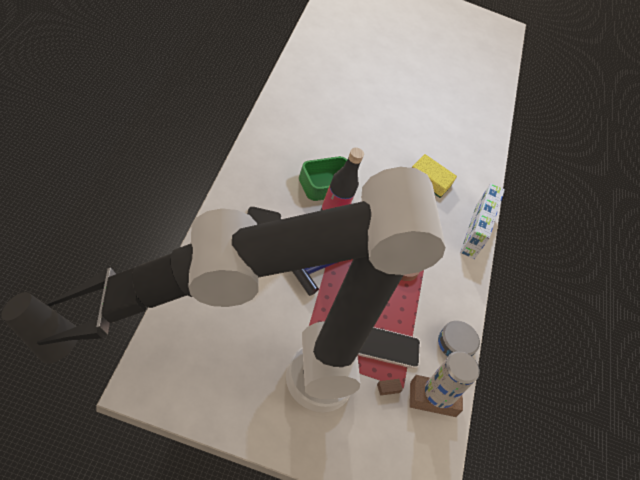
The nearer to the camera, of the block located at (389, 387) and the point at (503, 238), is the block located at (389, 387).
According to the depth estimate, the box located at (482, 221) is 1.6 meters from the camera.
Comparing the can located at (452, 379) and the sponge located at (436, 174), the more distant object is the sponge.
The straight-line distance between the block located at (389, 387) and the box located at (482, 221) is 0.5 meters.
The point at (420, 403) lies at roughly 1.4 meters from the camera.
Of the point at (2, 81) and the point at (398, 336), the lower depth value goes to the point at (398, 336).
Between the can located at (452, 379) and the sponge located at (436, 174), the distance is 0.6 meters.
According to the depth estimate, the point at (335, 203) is 1.5 meters from the camera.
